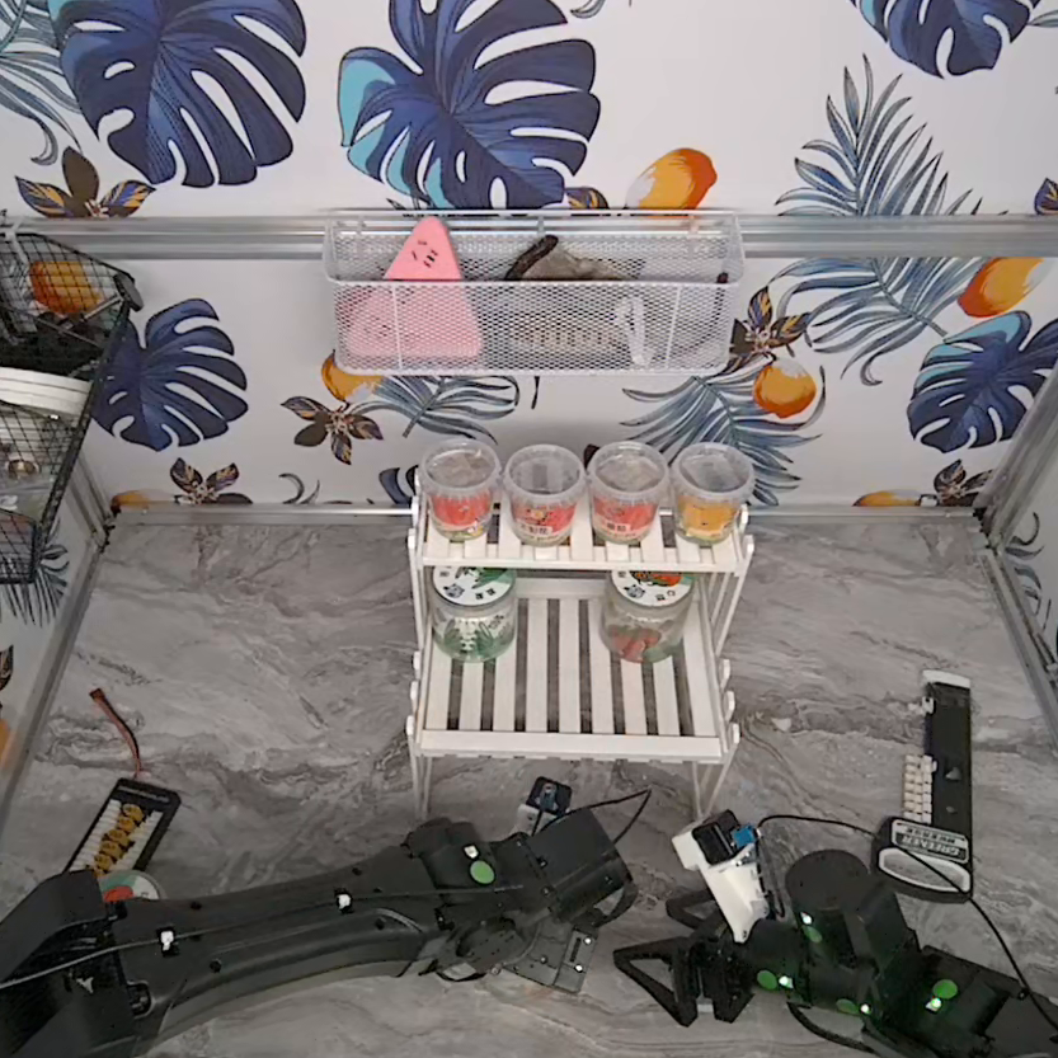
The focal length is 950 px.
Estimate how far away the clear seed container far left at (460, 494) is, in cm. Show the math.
Physical size: about 8.6 cm
Edges: (460, 443), (460, 544)
Apparent size = 544 - 443 = 101 px
Depth = focal length * physical size / apparent size = 950 * 8.6 / 101 = 80.9 cm
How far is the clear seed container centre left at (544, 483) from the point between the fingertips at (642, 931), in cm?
39.0
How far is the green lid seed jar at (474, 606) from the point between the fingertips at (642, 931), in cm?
32.0
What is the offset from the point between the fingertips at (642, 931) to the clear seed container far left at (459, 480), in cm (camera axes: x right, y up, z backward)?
-15.5, 38.3, 1.4
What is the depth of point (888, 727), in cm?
103.8
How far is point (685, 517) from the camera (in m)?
0.820
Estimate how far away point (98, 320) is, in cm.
94.1
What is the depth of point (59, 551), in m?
1.197
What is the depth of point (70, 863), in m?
0.917
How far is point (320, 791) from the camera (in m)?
0.994
